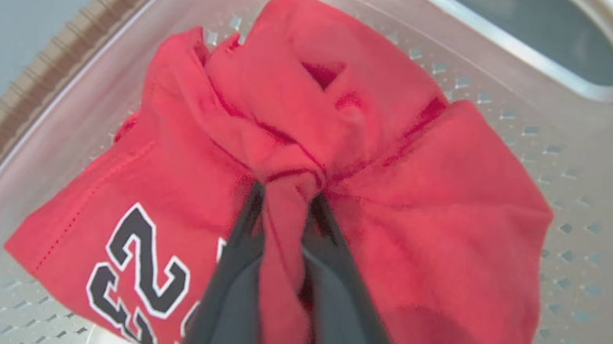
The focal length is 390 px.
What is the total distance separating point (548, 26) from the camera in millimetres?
145

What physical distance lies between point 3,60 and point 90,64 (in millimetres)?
232

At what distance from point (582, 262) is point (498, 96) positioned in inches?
3.44

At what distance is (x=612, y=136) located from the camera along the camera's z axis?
0.510 ft

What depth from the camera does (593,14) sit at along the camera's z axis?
12.4 centimetres

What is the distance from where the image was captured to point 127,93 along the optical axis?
143 mm

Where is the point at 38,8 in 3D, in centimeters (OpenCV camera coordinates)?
(-21.4, -13.2, 28.7)

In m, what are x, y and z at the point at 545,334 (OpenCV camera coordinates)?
(0.114, 0.077, 0.189)

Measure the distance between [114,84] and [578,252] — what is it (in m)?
0.216

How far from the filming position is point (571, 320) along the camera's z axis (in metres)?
0.180

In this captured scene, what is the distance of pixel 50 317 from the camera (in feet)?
0.587

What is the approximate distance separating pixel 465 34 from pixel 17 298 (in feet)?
0.709

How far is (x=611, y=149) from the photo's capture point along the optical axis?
0.159 m

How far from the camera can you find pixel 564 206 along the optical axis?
190mm

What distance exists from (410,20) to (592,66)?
0.226 feet

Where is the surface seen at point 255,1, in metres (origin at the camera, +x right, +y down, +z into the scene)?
(-0.021, -0.072, 0.159)

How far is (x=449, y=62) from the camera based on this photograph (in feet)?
0.575
